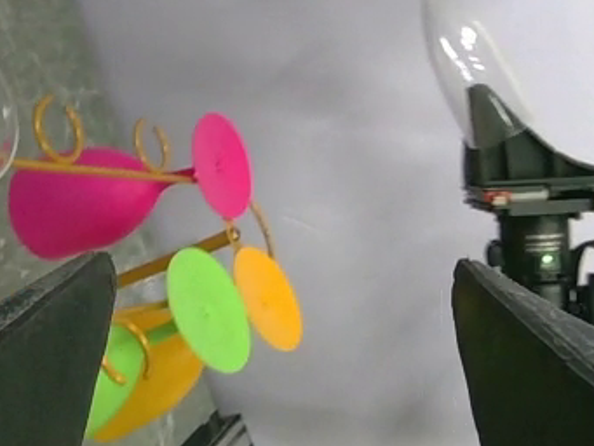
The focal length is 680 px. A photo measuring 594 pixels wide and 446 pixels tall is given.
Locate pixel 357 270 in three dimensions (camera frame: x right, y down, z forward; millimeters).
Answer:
(83, 64, 938)

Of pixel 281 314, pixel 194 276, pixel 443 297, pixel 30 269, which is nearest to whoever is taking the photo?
pixel 194 276

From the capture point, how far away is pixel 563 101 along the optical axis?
0.817 metres

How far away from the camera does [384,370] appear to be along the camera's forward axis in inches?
37.57

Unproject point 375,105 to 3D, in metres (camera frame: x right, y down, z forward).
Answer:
(0.102, -0.154, 0.886)

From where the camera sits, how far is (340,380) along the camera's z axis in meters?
0.977

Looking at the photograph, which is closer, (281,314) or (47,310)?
(47,310)

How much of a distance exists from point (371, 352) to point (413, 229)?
0.608 ft

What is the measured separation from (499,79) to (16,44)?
596 millimetres

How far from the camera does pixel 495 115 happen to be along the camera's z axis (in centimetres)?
52.9

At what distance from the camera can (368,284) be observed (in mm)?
937

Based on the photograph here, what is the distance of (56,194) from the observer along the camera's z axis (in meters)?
0.490

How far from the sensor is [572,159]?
531 millimetres

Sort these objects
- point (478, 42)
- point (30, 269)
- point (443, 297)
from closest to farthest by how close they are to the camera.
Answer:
1. point (478, 42)
2. point (30, 269)
3. point (443, 297)

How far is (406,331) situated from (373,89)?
32.7 centimetres

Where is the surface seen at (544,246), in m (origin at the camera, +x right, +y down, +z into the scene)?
(0.192, 0.018, 0.534)

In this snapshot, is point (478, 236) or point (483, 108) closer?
point (483, 108)

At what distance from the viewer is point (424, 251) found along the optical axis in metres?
0.904

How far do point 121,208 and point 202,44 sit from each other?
1.690 ft

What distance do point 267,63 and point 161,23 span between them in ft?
0.567

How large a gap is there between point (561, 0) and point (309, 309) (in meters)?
0.516

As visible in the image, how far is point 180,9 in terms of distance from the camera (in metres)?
0.946

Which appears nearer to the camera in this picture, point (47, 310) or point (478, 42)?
point (47, 310)
